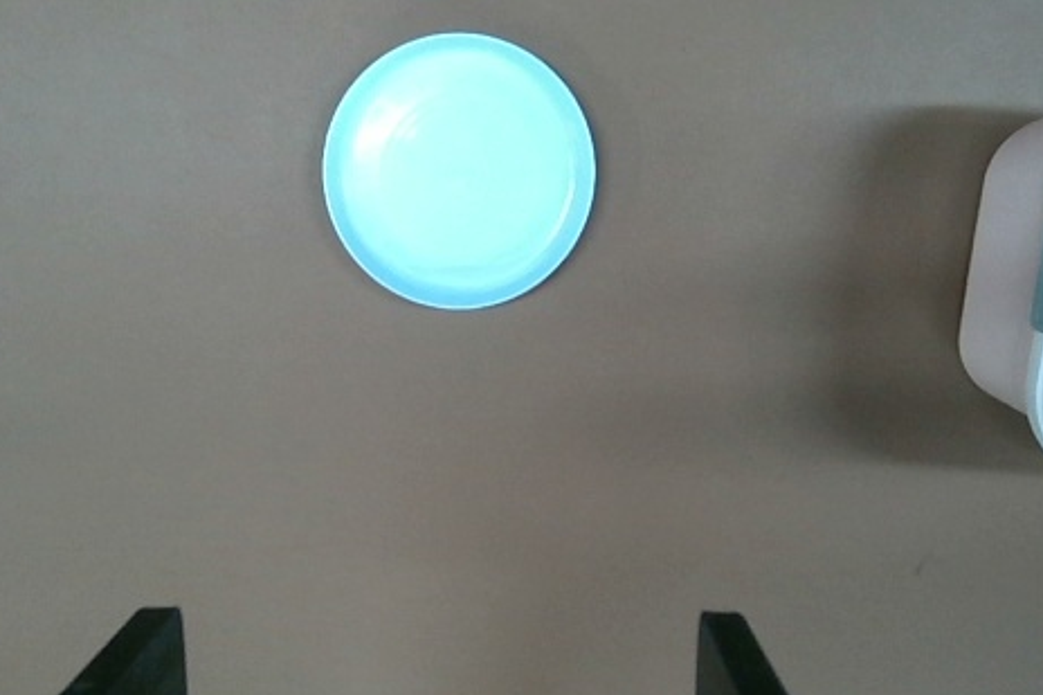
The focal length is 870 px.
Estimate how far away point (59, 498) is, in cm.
65.3
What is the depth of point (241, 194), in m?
0.615
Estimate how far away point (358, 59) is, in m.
0.599
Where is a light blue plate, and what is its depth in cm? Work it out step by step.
Position in the image: (459, 169)
Opposite edges: (459, 34), (459, 309)
Span in the image = 309 - 34 = 275 px
Real span ≈ 18.6 cm
Depth = focal length · real span / span in the image = 870 · 18.6 / 275 = 58.8 cm
